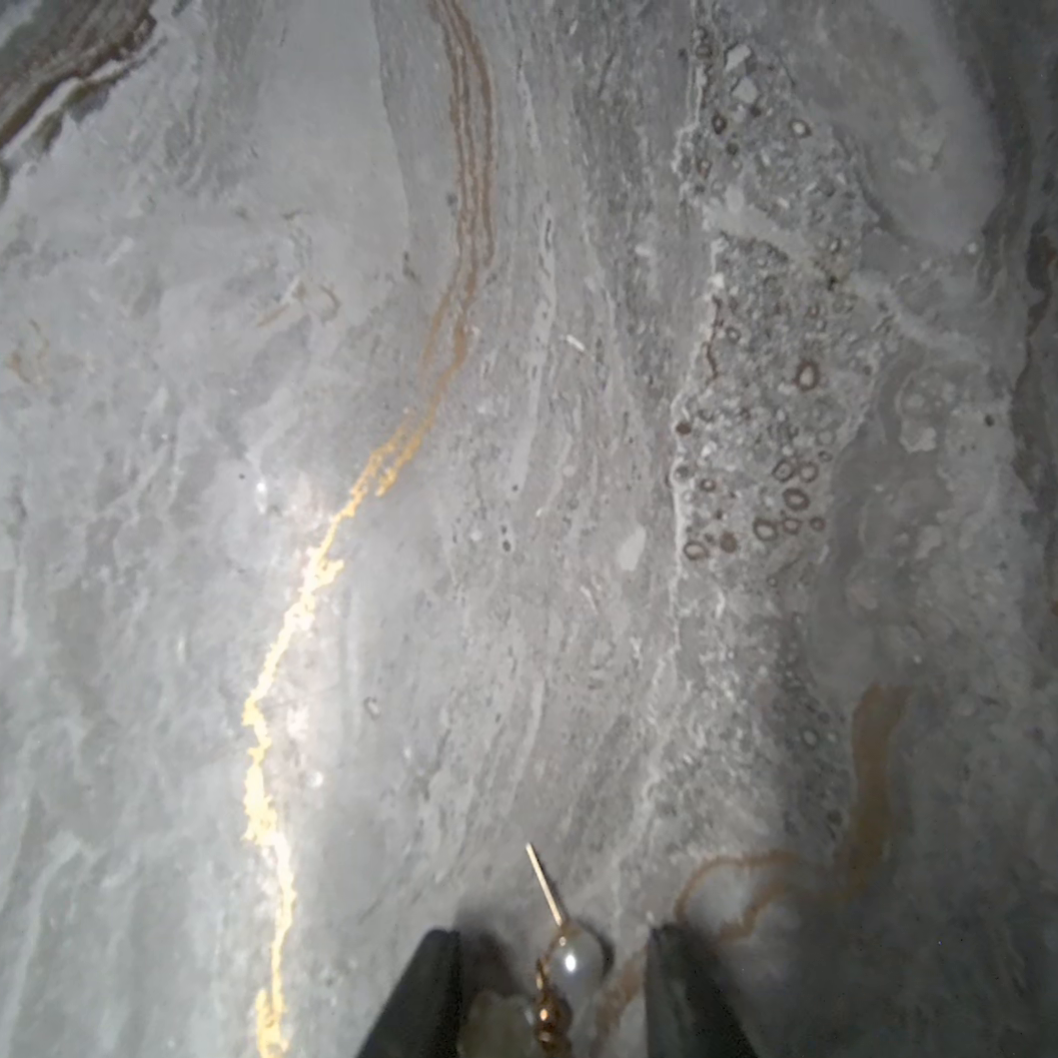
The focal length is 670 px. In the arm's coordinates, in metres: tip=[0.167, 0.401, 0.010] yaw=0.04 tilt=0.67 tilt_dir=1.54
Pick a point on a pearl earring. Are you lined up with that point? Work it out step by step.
Pearl earring: at (571, 960)
Where the gripper would land, going straight down: (565, 964)
Offset right in the picture: about 0.001 m
Offset up in the picture: about 0.001 m
Picture right, in the arm's axes = (cos(yaw), sin(yaw)) = (cos(0.04), sin(0.04)) = (0.999, 0.040)
Picture up, in the arm's axes = (-sin(yaw), cos(yaw)) = (-0.040, 0.999)
Move = offset right * picture right + offset up * picture up = 0.001 * (0.999, 0.040) + 0.001 * (-0.040, 0.999) = (0.001, 0.001) m
New position = tip + move = (0.167, 0.401) + (0.001, 0.001) = (0.168, 0.402) m
Distance to move = sqrt(0.001^2 + 0.001^2) = 0.001 m
Lined up (within 0.02 m)? 0.001 < 0.02, so yes
